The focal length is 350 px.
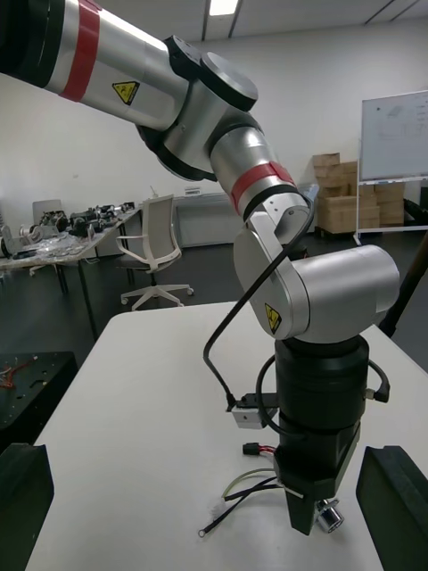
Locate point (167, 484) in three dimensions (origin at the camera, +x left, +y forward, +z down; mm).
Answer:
(59, 494, 281)

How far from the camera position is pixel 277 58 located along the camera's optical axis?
4.469 metres

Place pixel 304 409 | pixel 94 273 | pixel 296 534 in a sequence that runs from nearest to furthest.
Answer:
pixel 304 409, pixel 296 534, pixel 94 273

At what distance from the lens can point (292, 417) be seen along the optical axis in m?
0.334

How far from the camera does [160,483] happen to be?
497mm

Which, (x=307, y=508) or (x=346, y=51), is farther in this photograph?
(x=346, y=51)

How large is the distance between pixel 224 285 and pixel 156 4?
290.7 cm

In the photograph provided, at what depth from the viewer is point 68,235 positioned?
315.8 centimetres

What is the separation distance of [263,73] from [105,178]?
250.4 cm

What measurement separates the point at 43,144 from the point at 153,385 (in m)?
4.879

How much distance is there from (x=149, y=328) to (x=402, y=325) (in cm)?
218.3

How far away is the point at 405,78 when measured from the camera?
456.5cm

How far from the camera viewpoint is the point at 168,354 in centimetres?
85.0

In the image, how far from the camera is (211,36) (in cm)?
432.3

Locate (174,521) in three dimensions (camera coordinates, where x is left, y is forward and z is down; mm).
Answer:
(44, 439, 297)

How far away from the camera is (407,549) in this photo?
7.6 cm

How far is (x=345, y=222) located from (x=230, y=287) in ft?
7.367

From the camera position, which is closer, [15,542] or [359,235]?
[15,542]

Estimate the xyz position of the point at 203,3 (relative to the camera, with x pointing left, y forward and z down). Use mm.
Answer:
(54, 3547, -2903)

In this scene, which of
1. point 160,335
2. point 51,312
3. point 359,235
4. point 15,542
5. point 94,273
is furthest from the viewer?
point 359,235

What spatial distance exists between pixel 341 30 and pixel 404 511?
5655 mm

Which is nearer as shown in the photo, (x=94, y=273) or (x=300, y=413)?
(x=300, y=413)

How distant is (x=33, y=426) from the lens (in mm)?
1631
